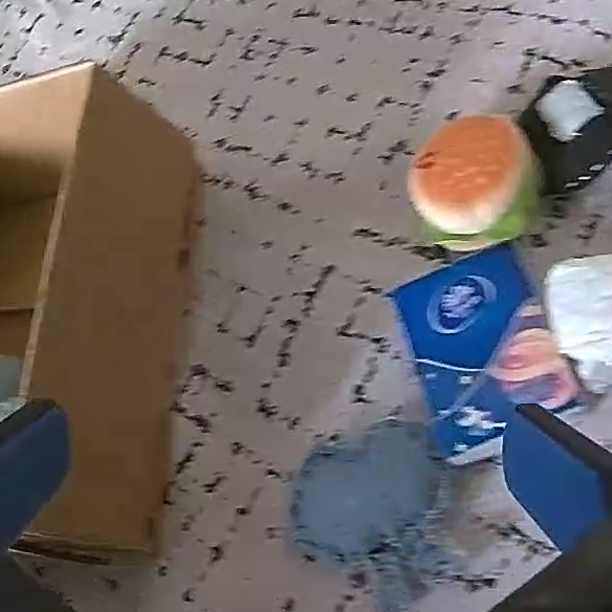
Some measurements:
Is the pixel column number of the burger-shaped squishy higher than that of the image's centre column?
yes

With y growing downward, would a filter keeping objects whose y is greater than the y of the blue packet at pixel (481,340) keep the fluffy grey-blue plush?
yes

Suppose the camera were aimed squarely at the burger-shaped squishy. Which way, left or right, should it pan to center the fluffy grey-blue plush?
left

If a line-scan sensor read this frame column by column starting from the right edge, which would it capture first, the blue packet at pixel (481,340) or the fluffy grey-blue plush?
the blue packet

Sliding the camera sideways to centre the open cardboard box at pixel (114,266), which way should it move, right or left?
left

